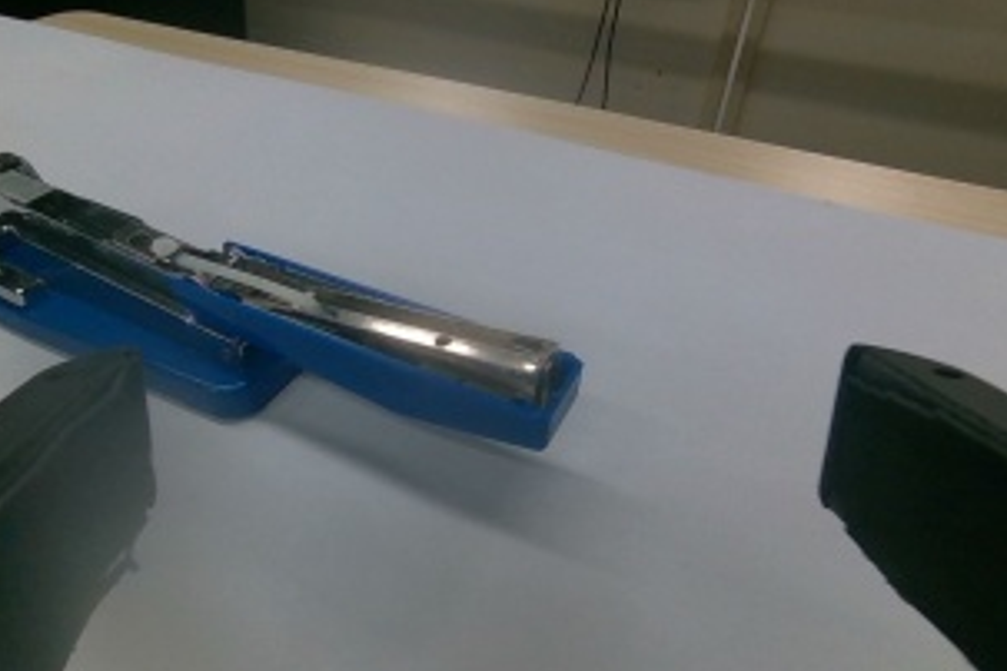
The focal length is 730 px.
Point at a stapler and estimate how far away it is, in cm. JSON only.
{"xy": [234, 317], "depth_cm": 19.6}
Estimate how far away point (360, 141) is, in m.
0.348
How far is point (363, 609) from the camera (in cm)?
15.7
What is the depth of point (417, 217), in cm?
29.2
